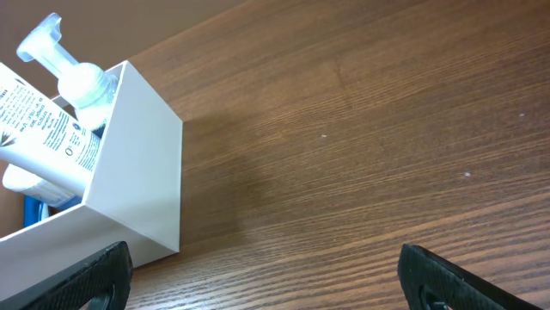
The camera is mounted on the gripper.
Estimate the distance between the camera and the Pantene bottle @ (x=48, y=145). Approximately 202 mm
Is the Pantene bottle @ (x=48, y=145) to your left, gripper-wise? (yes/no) Yes
